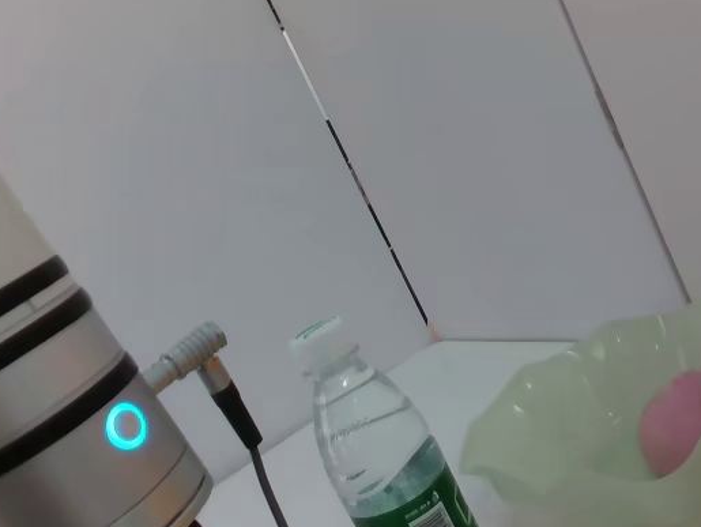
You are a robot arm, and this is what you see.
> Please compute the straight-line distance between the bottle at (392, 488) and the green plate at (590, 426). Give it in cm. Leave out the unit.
18.9
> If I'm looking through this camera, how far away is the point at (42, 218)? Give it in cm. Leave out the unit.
82.0
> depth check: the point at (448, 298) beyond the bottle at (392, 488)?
Yep.
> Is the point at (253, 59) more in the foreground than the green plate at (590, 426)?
Nope.
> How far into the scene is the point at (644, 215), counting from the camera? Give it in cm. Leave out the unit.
61.1
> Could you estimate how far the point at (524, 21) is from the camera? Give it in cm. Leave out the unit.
61.8
